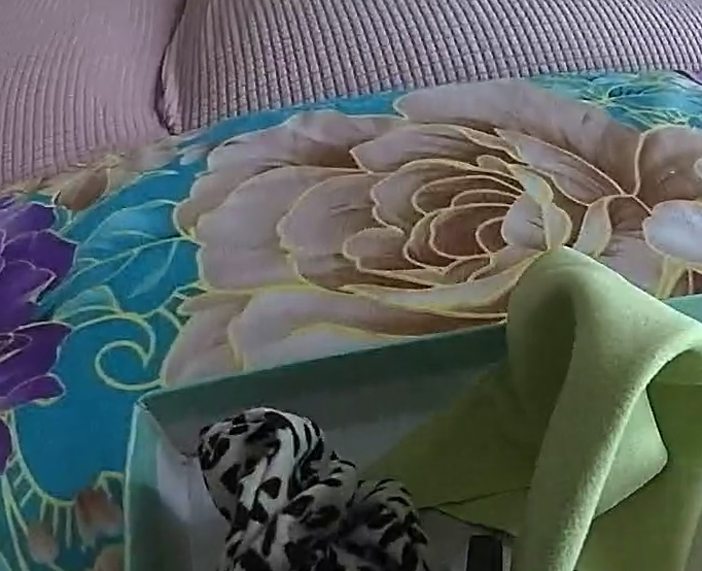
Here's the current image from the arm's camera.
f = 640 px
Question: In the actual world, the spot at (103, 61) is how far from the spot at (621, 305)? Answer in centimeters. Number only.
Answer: 40.3

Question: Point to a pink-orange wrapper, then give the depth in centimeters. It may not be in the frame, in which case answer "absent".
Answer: absent

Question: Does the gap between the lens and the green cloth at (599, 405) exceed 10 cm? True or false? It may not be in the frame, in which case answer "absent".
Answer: false

